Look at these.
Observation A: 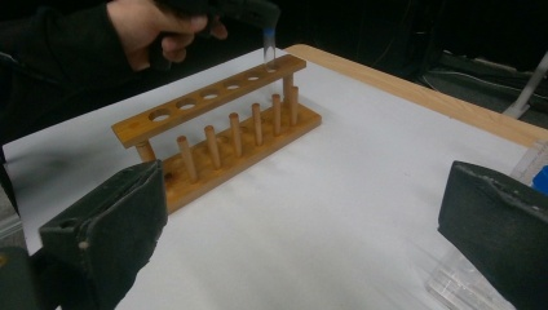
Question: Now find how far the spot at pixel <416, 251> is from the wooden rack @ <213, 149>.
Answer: 0.220 m

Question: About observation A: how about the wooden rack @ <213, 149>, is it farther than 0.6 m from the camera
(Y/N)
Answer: N

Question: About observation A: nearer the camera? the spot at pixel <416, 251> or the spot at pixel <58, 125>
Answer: the spot at pixel <416, 251>

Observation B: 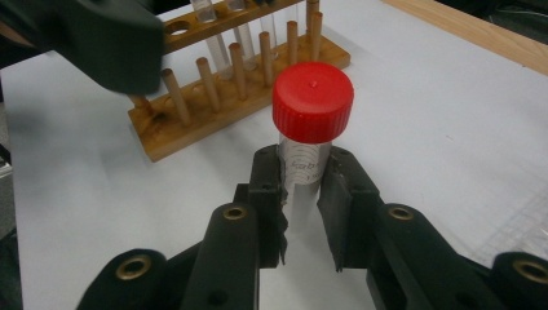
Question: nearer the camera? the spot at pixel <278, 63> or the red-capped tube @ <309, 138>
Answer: the red-capped tube @ <309, 138>

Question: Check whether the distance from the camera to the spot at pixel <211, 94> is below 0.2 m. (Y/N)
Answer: N

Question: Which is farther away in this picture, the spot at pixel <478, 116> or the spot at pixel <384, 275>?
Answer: the spot at pixel <478, 116>

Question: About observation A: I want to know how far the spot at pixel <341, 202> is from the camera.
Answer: 0.299 m

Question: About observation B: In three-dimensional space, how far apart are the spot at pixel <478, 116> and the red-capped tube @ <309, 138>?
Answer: 0.283 m

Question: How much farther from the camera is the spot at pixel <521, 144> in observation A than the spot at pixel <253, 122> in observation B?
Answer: 0.099 m

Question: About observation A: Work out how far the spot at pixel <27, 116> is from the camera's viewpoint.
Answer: 0.281 m

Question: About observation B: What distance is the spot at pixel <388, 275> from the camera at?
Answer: 0.069 m

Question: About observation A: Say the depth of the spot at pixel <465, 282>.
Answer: 0.202 m

